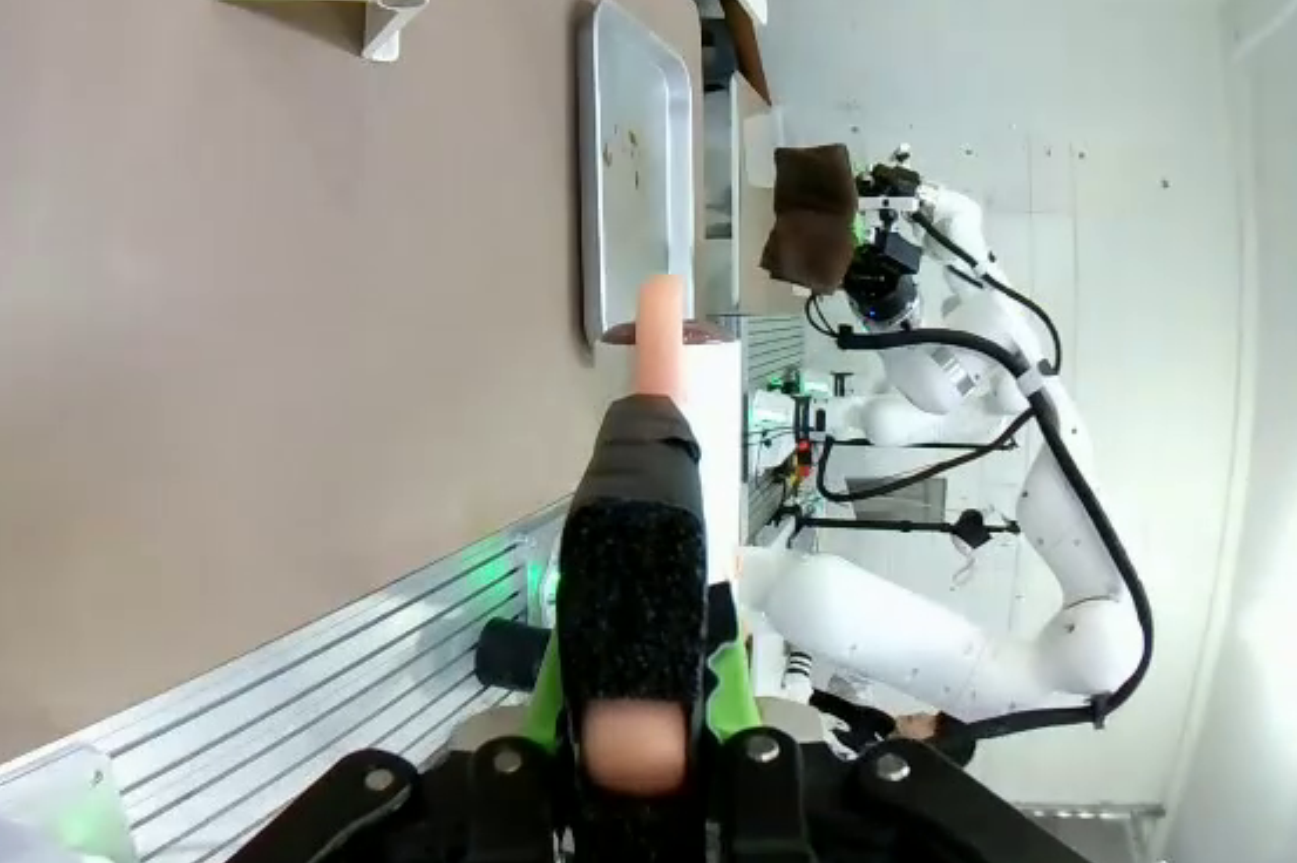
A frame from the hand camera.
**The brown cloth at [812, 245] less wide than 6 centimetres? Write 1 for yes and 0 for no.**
0

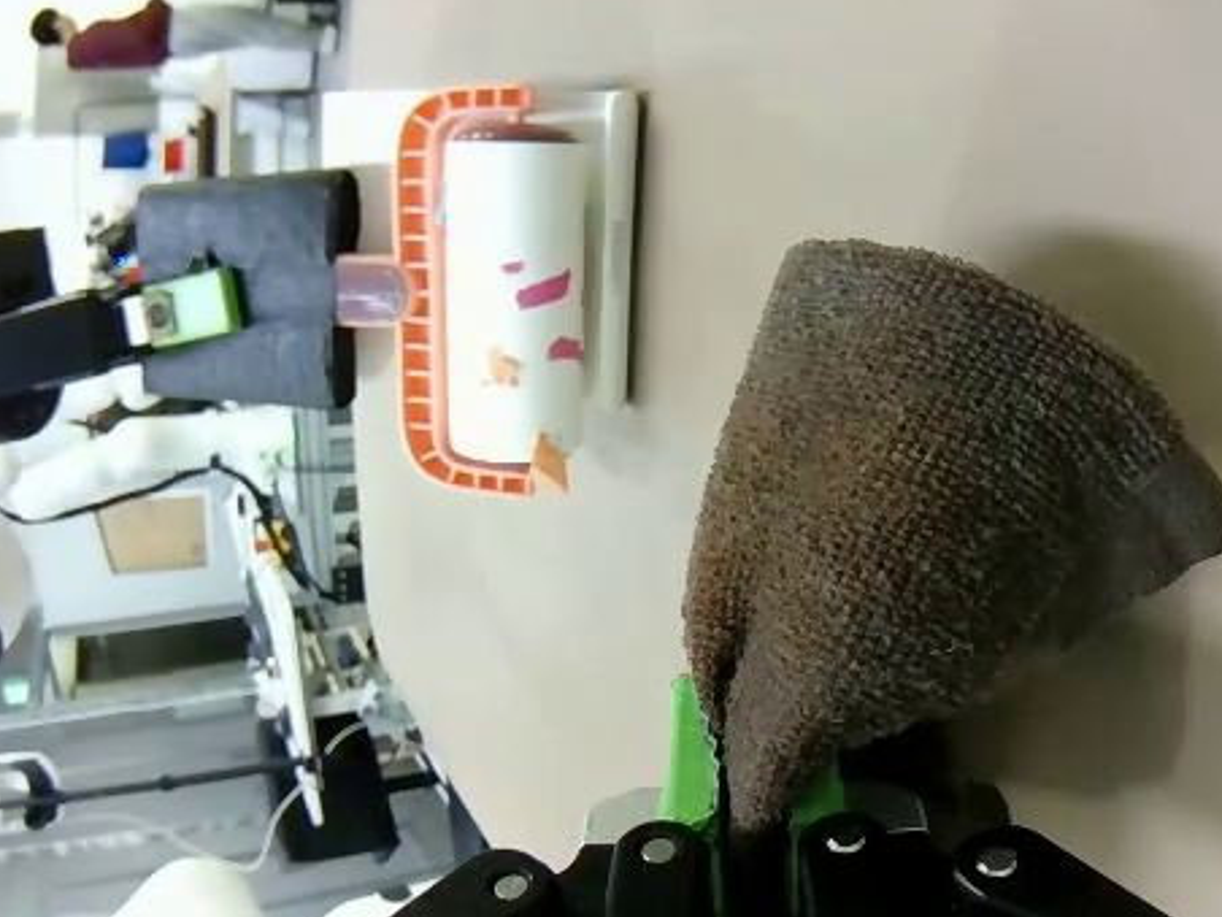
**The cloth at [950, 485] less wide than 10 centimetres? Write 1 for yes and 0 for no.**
1

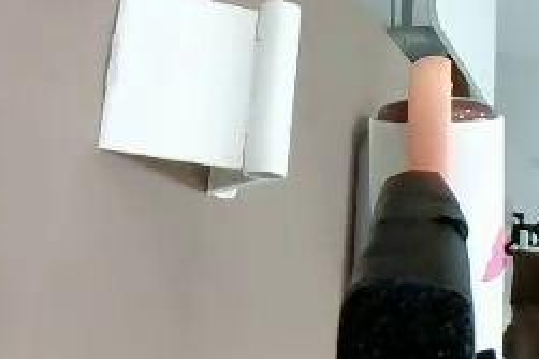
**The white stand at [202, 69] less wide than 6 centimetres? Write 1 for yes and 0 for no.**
0

